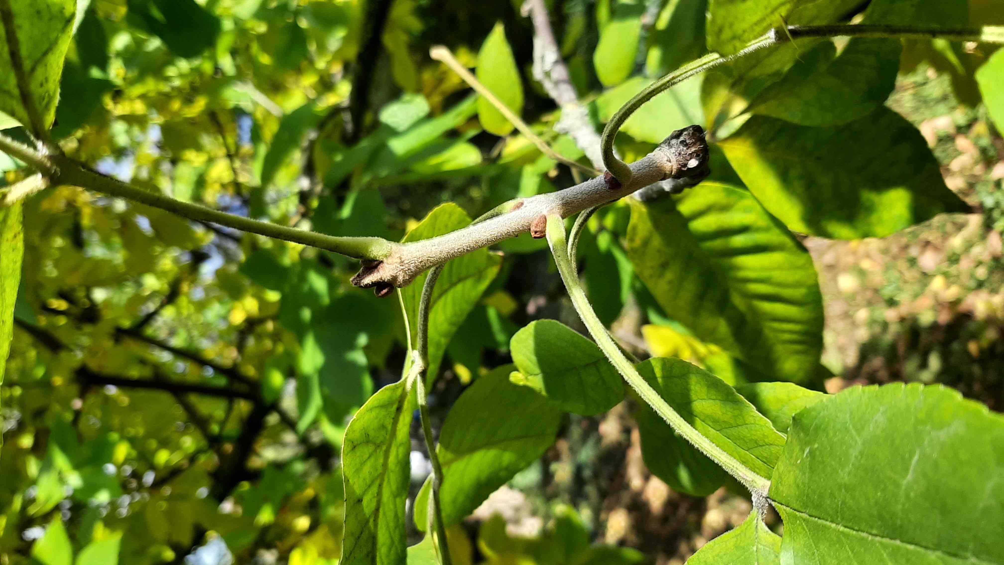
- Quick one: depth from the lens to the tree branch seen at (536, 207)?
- ~14.3 centimetres.
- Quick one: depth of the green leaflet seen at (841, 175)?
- ~17.7 centimetres.
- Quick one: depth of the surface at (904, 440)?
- ~9.1 centimetres.
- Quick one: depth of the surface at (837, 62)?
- ~16.4 centimetres.
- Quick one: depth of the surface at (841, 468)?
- ~9.8 centimetres.
